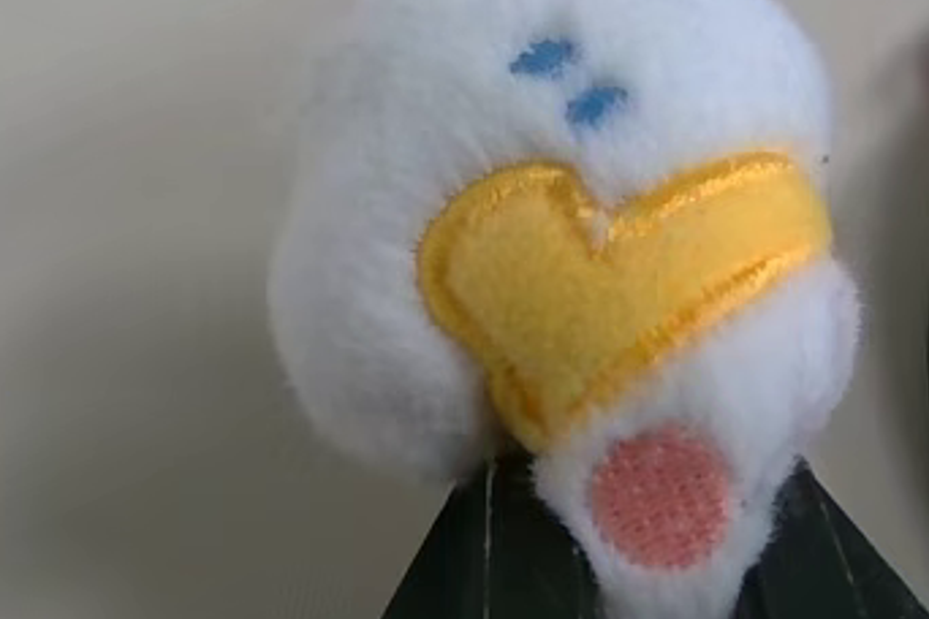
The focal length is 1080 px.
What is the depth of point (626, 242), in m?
0.072
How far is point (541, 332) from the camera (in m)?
0.071
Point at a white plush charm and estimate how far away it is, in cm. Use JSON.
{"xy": [560, 245], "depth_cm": 7.3}
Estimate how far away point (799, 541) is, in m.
0.073
